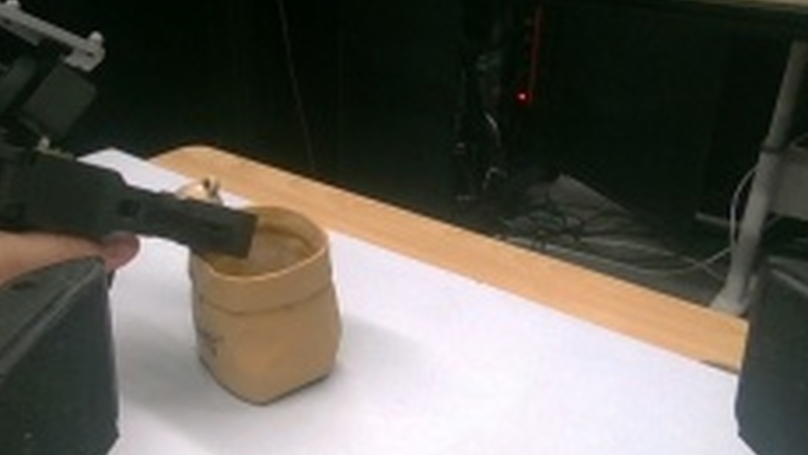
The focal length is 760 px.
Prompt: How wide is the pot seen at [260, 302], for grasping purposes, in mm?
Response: approximately 71 millimetres

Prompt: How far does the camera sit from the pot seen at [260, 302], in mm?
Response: approximately 357 millimetres

